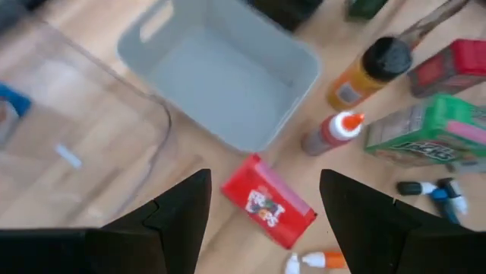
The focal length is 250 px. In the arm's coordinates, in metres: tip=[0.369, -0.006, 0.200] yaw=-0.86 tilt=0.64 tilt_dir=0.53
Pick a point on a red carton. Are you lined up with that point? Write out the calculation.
Red carton: at (267, 202)
Where the gripper would land if it went straight down: (243, 194)
Error right in the picture ≈ 0.018 m
Error up in the picture ≈ -0.006 m
Picture right, in the arm's axes = (cos(yaw), sin(yaw)) = (cos(-0.86), sin(-0.86)) = (0.652, -0.758)
Picture up, in the arm's axes = (-sin(yaw), cos(yaw)) = (0.758, 0.652)
Move = error right · picture right + error up · picture up = 0.018 · (0.652, -0.758) + (-0.006) · (0.758, 0.652) = (0.007, -0.018) m
Target = tip + move = (0.369, -0.006) + (0.007, -0.018) = (0.376, -0.024) m
Distance to move = √(0.007² + (-0.018)²) = 0.019 m
Lined up (within 0.02 m)? 0.019 < 0.02, so yes
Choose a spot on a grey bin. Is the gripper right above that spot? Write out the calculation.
Grey bin: at (220, 72)
Where the gripper would land if it went straight down: (243, 194)
Error right in the picture ≈ -0.020 m
Error up in the picture ≈ 0.173 m
Picture right, in the arm's axes = (cos(yaw), sin(yaw)) = (cos(-0.86), sin(-0.86)) = (0.652, -0.758)
Picture up, in the arm's axes = (-sin(yaw), cos(yaw)) = (0.758, 0.652)
Move = error right · picture right + error up · picture up = -0.020 · (0.652, -0.758) + 0.173 · (0.758, 0.652) = (0.118, 0.128) m
Target = tip + move = (0.369, -0.006) + (0.118, 0.128) = (0.487, 0.122) m
Distance to move = √(0.118² + 0.128²) = 0.174 m
Lined up (within 0.02 m)? 0.174 ≥ 0.02, so no
